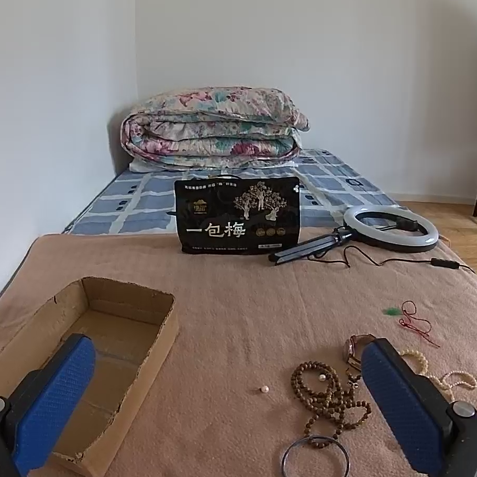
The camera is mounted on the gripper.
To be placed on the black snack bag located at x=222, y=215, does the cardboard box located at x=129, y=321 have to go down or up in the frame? Up
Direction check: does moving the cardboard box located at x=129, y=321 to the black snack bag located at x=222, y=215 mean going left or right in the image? Right
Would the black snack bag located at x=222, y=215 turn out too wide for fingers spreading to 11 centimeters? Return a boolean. True
